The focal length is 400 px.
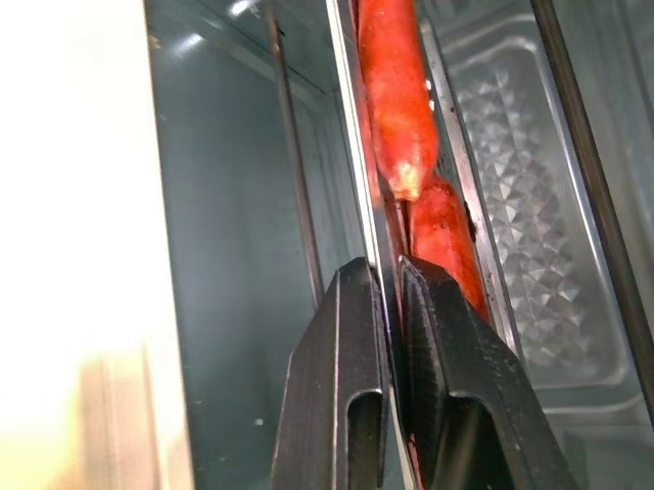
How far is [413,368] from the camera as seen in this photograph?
7.4 cm

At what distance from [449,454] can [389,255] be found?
0.044m

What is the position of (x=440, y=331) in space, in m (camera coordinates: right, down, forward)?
(0.020, 0.014, 0.066)

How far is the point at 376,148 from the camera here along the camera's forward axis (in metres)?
0.103

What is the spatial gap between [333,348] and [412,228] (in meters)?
0.053

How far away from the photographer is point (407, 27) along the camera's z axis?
11.5 cm

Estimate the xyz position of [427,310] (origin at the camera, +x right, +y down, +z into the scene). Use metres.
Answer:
(0.018, 0.012, 0.070)

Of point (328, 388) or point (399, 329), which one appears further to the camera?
point (399, 329)

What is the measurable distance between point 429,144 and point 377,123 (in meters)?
0.014

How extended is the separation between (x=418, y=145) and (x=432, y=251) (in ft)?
0.090

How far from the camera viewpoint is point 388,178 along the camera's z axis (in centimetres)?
10.2

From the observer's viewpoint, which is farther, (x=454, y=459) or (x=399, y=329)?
(x=399, y=329)

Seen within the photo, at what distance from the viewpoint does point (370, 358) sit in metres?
0.063

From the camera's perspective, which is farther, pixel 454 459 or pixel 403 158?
pixel 403 158

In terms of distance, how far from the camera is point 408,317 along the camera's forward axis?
81mm

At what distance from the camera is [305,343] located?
2.71 inches

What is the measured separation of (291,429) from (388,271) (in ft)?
0.143

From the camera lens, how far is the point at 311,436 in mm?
54

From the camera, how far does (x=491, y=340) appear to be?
6.6cm

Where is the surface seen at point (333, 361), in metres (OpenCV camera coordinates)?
(0.002, 0.018, 0.062)

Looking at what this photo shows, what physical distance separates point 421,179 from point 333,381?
6.2 centimetres
